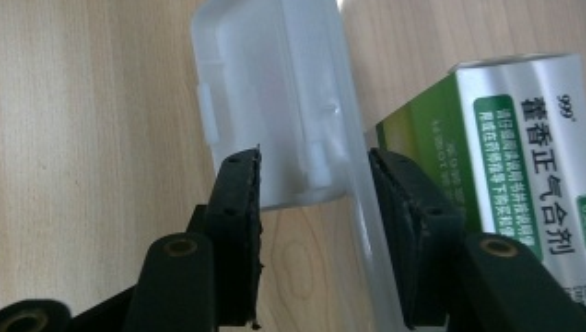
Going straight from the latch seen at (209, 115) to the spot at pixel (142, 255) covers 77 millimetres.
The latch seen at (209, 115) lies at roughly 134 millimetres from the camera.
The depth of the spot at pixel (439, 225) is 69 millimetres.
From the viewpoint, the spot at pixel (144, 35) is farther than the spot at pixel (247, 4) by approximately 76 millimetres.
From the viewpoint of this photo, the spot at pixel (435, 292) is 73 millimetres away.
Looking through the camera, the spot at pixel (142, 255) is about 172 millimetres away.
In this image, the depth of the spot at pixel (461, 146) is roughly 92 millimetres.
